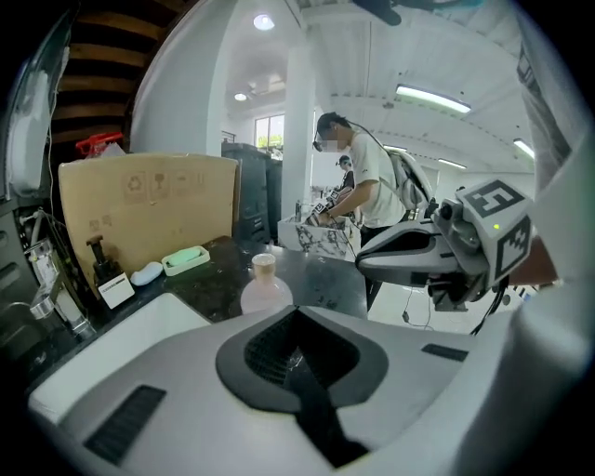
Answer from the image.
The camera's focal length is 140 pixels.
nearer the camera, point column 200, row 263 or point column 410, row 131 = Point column 200, row 263
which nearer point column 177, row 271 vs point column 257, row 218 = Point column 177, row 271
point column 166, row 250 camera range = 0.306 meters
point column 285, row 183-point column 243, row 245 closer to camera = Point column 243, row 245
